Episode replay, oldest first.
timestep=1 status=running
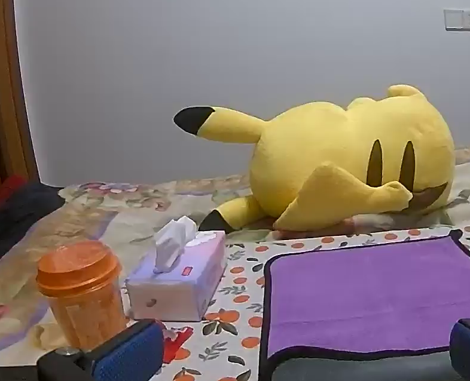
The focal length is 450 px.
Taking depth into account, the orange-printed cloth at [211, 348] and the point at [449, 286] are 30.2 centimetres apart.
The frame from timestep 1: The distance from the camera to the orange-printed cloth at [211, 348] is 46.5 centimetres.
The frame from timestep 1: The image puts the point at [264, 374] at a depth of 35.1 centimetres.
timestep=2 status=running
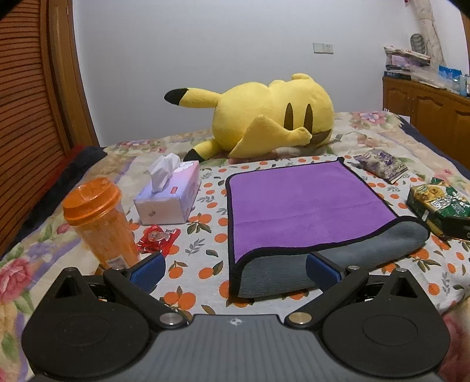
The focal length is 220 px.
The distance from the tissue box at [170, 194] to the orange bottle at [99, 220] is 15.4 centimetres.
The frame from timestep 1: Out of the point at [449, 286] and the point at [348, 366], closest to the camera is the point at [348, 366].
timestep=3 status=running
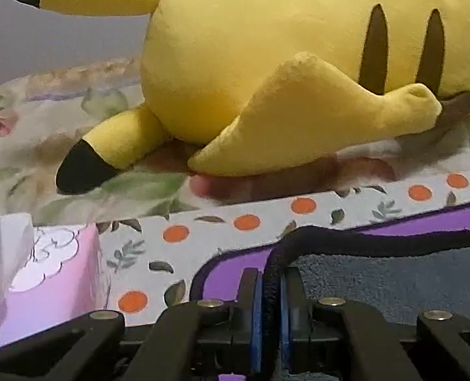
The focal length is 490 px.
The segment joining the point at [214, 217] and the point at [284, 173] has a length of 9.9 centimetres.
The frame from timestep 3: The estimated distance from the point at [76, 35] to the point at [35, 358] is 155.6 centimetres.
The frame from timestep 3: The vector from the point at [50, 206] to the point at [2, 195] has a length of 7.5 centimetres.
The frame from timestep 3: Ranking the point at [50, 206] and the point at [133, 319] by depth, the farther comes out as the point at [50, 206].
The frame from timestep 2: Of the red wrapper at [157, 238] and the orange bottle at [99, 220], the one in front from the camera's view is the orange bottle.
